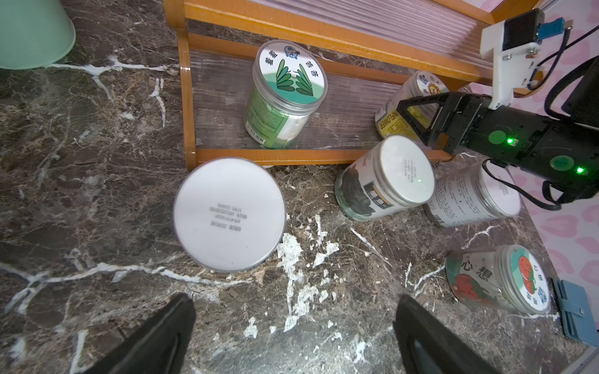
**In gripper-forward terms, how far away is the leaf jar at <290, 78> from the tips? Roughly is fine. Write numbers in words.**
Seven inches

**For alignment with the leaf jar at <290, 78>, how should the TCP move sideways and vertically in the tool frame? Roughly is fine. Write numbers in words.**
Zero inches to the left and three inches up

